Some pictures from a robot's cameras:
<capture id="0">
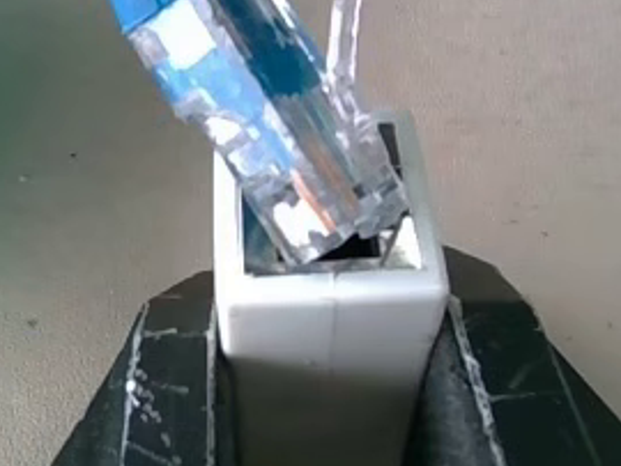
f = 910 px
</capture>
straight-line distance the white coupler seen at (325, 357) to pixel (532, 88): 7 cm
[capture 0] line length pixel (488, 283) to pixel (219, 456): 3 cm
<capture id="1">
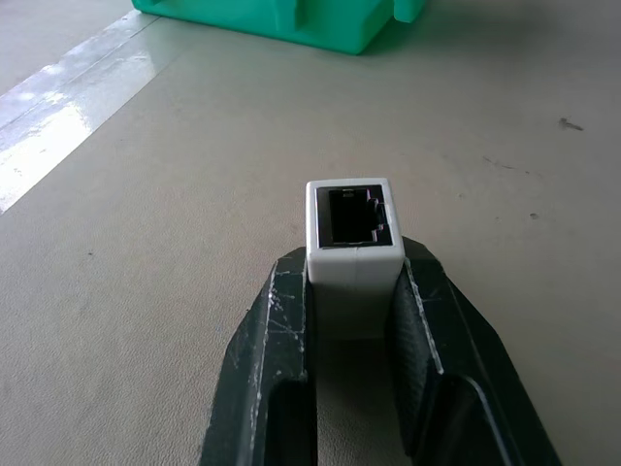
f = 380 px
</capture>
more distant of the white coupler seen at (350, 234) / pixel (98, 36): pixel (98, 36)
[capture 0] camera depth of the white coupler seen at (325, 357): 7 cm
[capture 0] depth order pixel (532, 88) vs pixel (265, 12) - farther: pixel (532, 88)
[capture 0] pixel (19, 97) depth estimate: 13 cm
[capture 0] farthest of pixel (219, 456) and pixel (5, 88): pixel (5, 88)
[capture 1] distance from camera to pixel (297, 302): 7 cm
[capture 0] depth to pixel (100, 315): 10 cm
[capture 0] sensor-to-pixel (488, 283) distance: 8 cm
